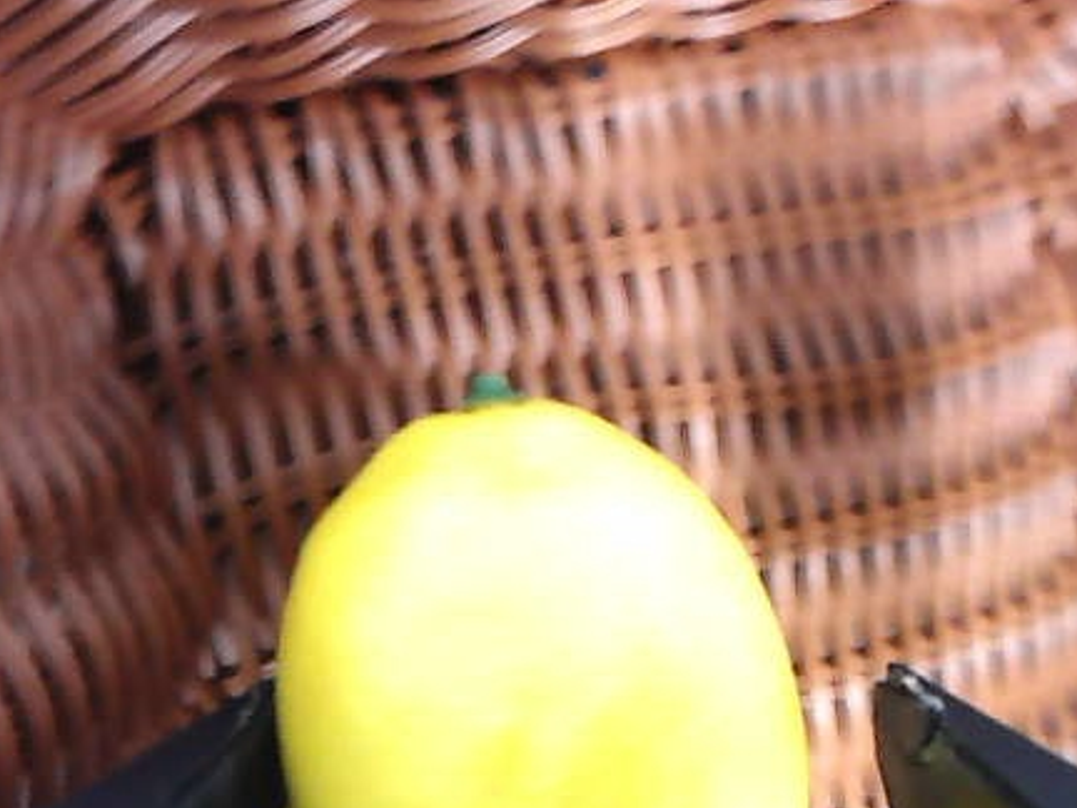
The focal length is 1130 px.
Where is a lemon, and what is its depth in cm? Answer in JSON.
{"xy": [547, 739], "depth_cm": 10.6}
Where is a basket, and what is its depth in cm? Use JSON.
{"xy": [599, 178], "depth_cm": 16.3}
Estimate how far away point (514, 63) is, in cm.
15.8
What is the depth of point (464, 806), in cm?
10.4
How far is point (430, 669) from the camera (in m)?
0.106
